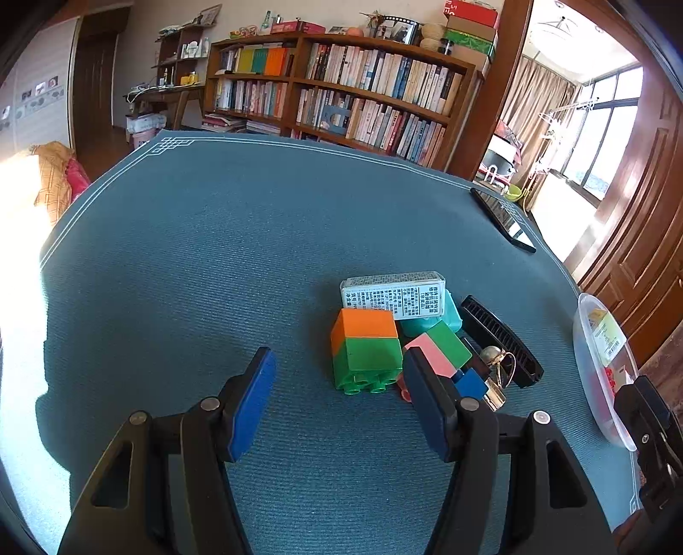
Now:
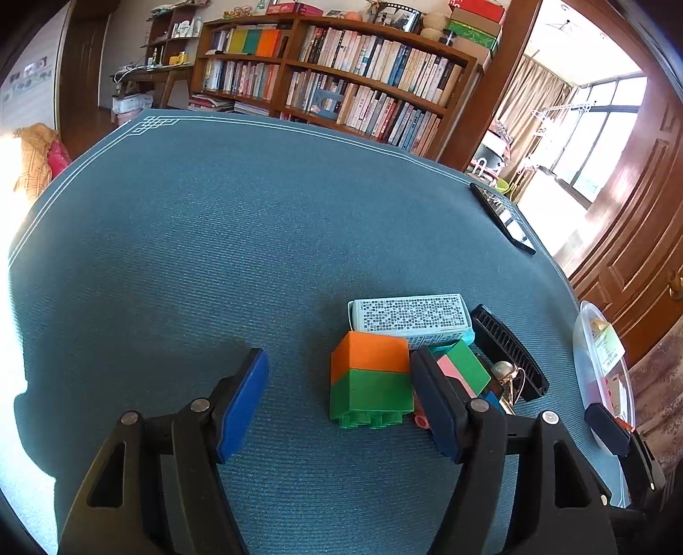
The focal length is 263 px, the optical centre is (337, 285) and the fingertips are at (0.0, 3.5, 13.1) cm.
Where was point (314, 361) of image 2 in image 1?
[314, 337]
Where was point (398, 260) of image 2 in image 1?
[392, 258]
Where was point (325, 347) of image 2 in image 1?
[324, 325]
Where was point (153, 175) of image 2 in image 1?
[172, 191]
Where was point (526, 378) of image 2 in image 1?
[517, 364]
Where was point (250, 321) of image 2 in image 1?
[258, 308]
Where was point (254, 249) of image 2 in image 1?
[262, 250]
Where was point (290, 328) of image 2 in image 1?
[292, 313]
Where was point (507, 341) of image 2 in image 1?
[497, 329]
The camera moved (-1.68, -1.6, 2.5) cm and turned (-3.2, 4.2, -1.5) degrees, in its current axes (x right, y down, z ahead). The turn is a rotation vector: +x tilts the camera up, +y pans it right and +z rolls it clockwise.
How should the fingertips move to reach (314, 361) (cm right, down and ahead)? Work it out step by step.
Same point in image 1: (314, 337)
Lens distortion: small
Without the rotation = (314, 337) rotated by (3.2, -4.2, 1.5) degrees = (294, 321)
Parallax in y = 321 - 361 = -40 px
Pixels from centre = 321 - 285 = 36 px
Depth = (focal length · move down - pixels from centre · move ahead) / parallax = (263 · (-1.6) - 36 · 2.5) / (-40) = (-420.8 - 90) / (-40) = -510.8 / (-40) = 12.8 cm
Right of the camera = (x - centre x) · depth / focal length = (314 - 337) · 12.8 / 263 = -1.1 cm
Down from the camera = (y - centre y) · depth / focal length = (361 - 285) · 12.8 / 263 = 3.7 cm
From the fingertips = (right, down, depth) - fingertips = (-1.1, 3.7, 12.8) - (0.0, 3.5, 13.1) = (-1.1, 0.2, -0.3) cm
Between the fingers? yes
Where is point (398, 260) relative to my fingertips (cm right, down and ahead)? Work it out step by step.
Same point in image 1: (392, 258)
Lens distortion: small
Without the rotation = (392, 258) rotated by (3.2, -4.2, 1.5) degrees = (373, 245)
Parallax in x = 373 - 398 = -25 px
Pixels from centre = 373 - 337 = 36 px
Depth = (focal length · move right - pixels from centre · move ahead) / parallax = (263 · (-1.68) - 36 · 2.5) / (-25) = (-441.84 - 90) / (-25) = -531.84 / (-25) = 21.3 cm
Right of the camera ≈ 5.1 cm
Down from the camera ≈ -2.0 cm
From the fingertips = (right, down, depth) - fingertips = (5.1, -2.0, 21.3) - (0.0, 3.5, 13.1) = (5.1, -5.5, 8.2) cm
Between the fingers? no
